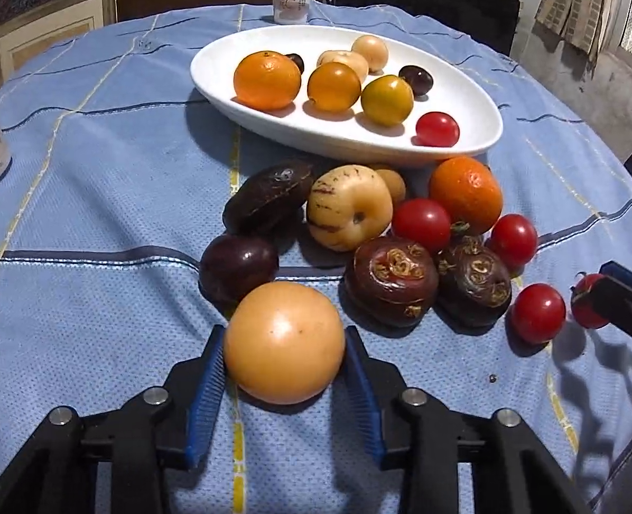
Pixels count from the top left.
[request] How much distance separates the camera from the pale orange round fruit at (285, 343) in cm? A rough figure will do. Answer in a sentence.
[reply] The pale orange round fruit at (285, 343) lies at roughly 10 centimeters from the camera.
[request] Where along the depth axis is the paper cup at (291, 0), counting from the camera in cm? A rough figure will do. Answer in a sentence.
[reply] By my estimate, the paper cup at (291, 0) is 38 centimeters from the camera.
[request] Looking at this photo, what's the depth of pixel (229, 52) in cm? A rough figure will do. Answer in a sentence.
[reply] From the lens, pixel (229, 52) is about 25 centimeters away.
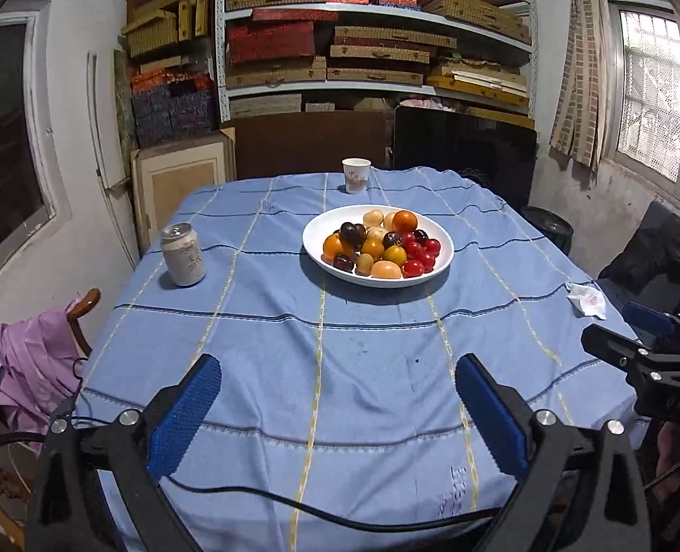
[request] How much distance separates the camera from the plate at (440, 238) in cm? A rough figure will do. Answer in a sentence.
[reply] The plate at (440, 238) lies at roughly 50 centimeters from the camera.
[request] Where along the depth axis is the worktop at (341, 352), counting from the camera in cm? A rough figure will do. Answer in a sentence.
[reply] By my estimate, the worktop at (341, 352) is 33 centimeters from the camera.
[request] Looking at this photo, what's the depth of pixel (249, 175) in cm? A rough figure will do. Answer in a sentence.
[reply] From the lens, pixel (249, 175) is about 145 centimeters away.
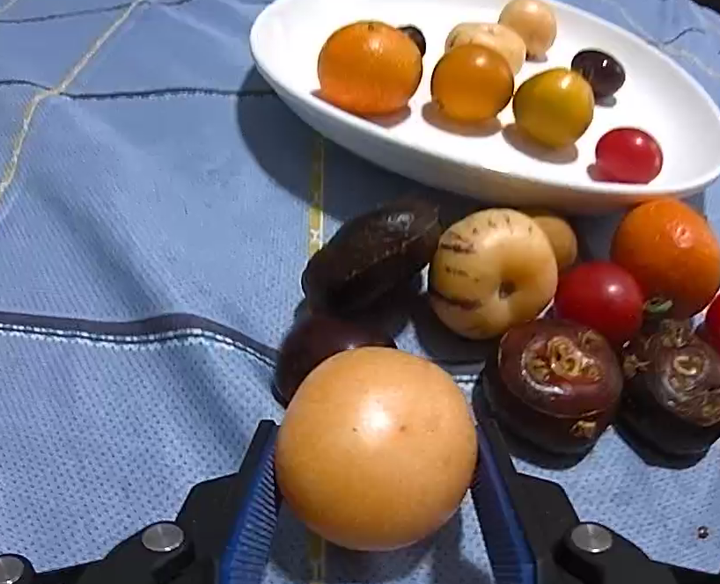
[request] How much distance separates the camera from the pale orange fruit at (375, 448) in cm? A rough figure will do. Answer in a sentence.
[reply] The pale orange fruit at (375, 448) lies at roughly 10 centimeters from the camera.
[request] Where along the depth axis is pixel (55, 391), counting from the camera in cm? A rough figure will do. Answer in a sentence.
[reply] By my estimate, pixel (55, 391) is 15 centimeters from the camera.
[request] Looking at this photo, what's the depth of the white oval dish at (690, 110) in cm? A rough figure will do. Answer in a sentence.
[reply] From the lens, the white oval dish at (690, 110) is about 26 centimeters away.
